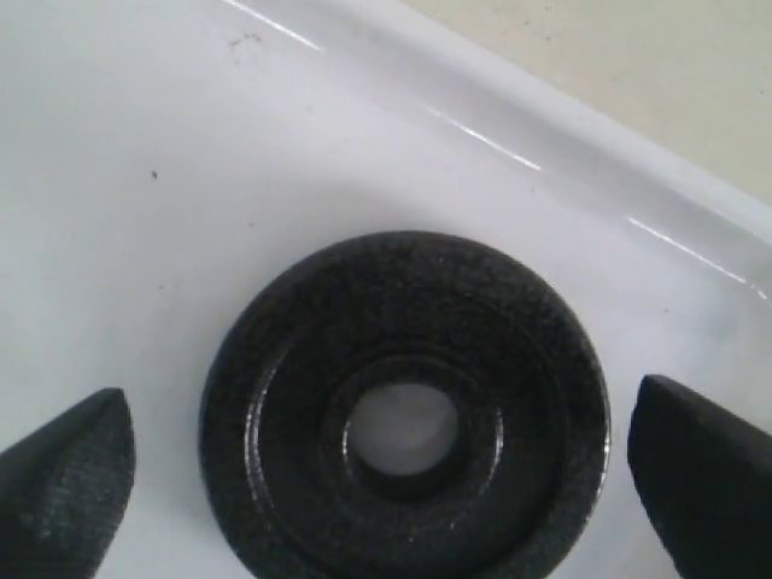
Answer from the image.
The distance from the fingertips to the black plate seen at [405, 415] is 2.6 centimeters.
